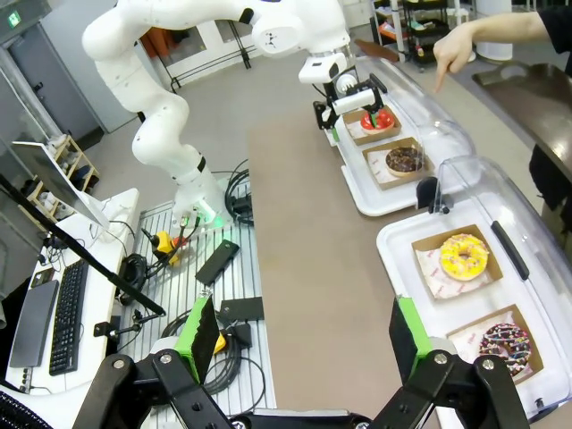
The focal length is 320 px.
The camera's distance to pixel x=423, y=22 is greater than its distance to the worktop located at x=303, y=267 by 178.0 cm.
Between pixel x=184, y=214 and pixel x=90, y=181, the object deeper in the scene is pixel x=90, y=181.
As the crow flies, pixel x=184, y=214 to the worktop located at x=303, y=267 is 51.0 cm.
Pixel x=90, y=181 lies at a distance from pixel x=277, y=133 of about 316.2 cm.
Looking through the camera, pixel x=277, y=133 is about 101.0 cm away.
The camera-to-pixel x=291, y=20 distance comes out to 50.4 cm.
